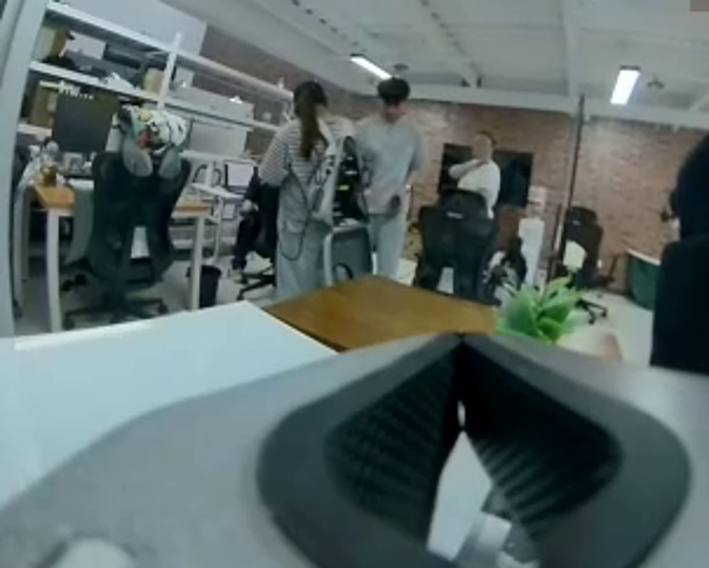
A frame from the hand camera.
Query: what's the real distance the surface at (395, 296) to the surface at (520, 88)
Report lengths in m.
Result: 3.914m
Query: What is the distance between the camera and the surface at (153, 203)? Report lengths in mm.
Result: 1722mm
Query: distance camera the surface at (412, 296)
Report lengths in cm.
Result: 131.0cm
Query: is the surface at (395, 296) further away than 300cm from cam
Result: No
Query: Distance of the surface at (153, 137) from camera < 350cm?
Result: Yes
